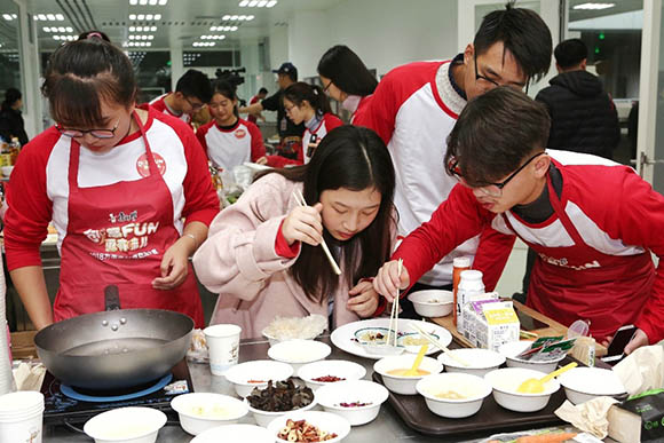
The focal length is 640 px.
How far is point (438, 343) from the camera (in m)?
1.458
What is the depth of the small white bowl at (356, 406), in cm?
124.3
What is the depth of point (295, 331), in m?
1.631
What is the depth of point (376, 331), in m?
1.648
